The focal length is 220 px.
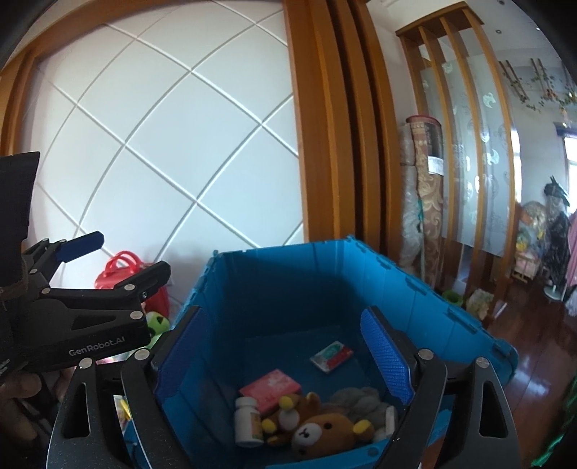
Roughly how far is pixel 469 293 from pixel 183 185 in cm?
163.4

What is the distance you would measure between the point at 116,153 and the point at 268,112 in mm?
676

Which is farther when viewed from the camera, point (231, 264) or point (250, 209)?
point (250, 209)

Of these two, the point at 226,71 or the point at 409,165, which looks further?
the point at 409,165

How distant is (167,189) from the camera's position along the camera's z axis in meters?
0.79

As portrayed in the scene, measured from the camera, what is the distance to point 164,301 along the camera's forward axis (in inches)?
29.56

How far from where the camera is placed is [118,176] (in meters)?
0.70

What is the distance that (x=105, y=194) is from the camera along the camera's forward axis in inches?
27.49

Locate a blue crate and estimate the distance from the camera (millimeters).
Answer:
(288, 248), 632 millimeters

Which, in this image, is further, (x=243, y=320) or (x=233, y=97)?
(x=233, y=97)

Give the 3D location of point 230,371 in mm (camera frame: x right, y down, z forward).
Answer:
(-118, 278, 430)

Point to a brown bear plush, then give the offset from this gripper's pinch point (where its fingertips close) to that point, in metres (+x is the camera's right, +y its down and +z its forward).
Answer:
(324, 429), offset (0.066, 0.268, 0.144)

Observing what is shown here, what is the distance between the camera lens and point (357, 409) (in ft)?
1.10

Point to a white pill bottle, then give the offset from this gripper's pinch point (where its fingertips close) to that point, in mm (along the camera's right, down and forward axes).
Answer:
(248, 422), offset (-65, 283, 177)

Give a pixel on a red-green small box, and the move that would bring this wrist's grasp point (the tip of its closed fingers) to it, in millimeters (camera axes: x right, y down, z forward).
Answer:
[332,356], offset (131, 265, 420)

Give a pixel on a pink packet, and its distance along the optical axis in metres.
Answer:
[271, 389], 0.419 metres

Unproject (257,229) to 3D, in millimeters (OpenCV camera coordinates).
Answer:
(-115, -73, 944)

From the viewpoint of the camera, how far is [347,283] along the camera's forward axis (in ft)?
2.05

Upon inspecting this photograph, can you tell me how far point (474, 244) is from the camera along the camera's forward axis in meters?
0.92

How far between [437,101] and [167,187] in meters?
1.62

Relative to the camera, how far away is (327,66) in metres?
0.69

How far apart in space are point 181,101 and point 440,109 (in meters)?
1.46
